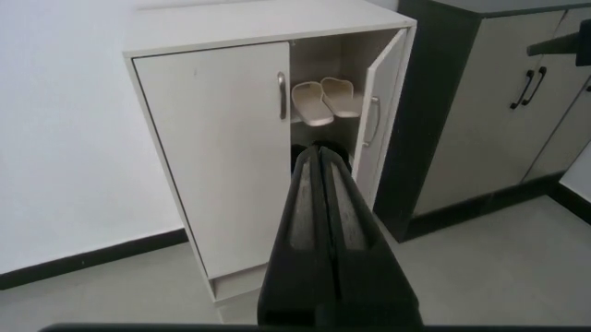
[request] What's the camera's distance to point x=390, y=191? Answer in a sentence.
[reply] I'd estimate 103.2cm.
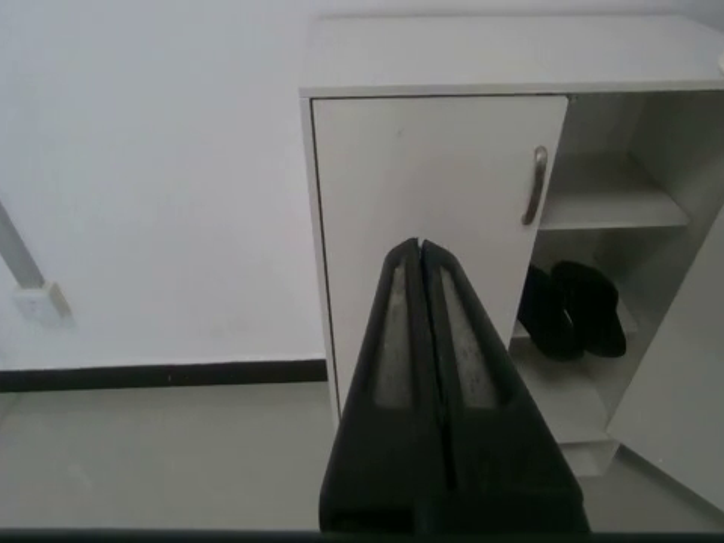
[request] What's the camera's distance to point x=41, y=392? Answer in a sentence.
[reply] I'd estimate 109.7cm.
